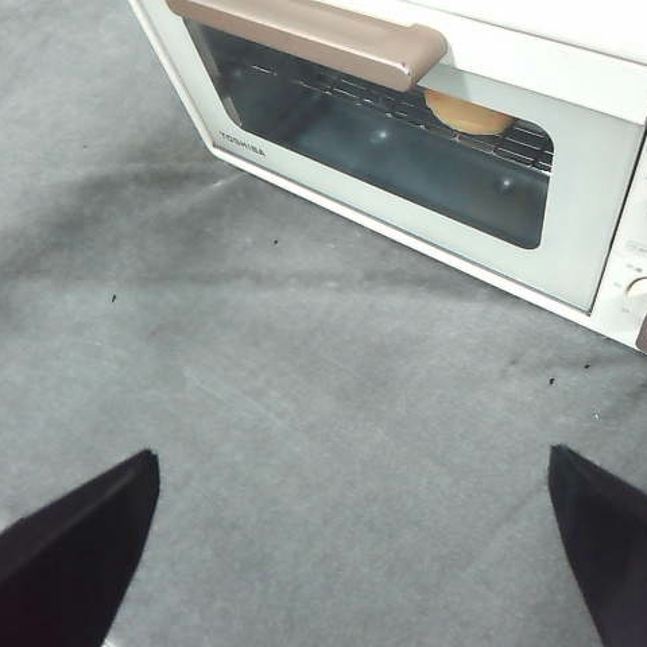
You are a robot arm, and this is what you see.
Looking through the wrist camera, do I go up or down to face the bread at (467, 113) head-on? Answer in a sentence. Pointing the TCP at the bread at (467, 113) means moving it in the image up.
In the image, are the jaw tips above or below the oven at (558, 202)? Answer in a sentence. The jaw tips appear below the oven at (558, 202) in the image.
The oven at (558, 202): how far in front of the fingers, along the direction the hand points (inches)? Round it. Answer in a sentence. Moving straight along its axis, the tool tip reaches the level of the oven at (558, 202) after 7 in.
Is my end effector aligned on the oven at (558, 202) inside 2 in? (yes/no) No.
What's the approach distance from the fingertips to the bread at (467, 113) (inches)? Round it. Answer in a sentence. Only counting the approach direction, the bread at (467, 113) is forward of the fingertip plane by 9 in.
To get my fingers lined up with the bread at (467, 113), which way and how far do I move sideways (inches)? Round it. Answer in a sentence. The left/right gap between the gripper fingers and the bread at (467, 113) measures 2 in right.
